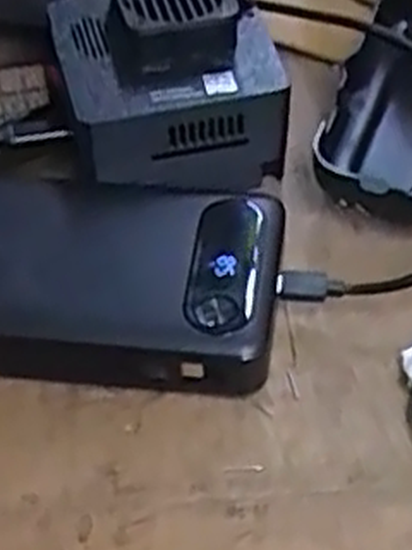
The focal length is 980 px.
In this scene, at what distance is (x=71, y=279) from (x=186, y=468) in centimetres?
7.1

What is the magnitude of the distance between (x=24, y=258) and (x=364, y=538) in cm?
14.2

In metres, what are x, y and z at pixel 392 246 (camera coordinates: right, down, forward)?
(0.068, -0.010, 0.361)

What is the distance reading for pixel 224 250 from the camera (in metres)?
0.324

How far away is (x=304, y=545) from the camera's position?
0.930 ft

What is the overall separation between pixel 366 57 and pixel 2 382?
0.188 m

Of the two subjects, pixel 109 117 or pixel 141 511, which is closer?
pixel 141 511

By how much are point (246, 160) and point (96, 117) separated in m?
0.059

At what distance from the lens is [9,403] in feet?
1.048

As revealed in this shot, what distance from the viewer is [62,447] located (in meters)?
0.307

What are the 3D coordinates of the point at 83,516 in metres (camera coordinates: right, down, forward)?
(-0.037, 0.073, 0.290)

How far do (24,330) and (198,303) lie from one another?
5.6cm

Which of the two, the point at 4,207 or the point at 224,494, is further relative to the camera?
the point at 4,207

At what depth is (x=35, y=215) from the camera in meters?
0.338

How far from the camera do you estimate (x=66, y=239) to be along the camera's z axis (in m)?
0.329

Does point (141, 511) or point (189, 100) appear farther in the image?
point (189, 100)

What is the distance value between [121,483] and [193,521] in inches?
1.02

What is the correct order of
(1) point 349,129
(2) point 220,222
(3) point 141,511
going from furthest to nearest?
(1) point 349,129 > (2) point 220,222 > (3) point 141,511

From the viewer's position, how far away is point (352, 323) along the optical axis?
0.334 m

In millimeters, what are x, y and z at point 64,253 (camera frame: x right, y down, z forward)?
(-46, -7, 324)

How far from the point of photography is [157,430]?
1.027ft

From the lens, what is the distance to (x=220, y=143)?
1.169ft

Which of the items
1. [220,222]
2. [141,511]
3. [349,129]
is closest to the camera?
[141,511]
